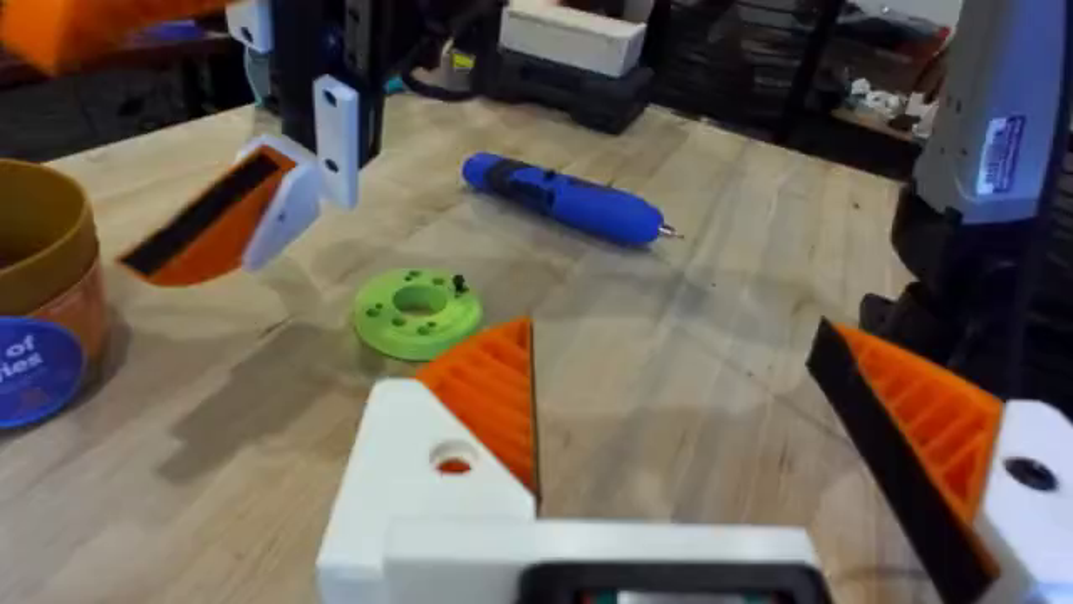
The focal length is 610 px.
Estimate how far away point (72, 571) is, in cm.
26.4
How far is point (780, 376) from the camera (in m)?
0.45
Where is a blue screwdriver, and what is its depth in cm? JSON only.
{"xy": [562, 192], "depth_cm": 57.5}
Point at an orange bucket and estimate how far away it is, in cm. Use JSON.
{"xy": [34, 284], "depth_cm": 28.1}
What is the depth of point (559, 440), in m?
0.37
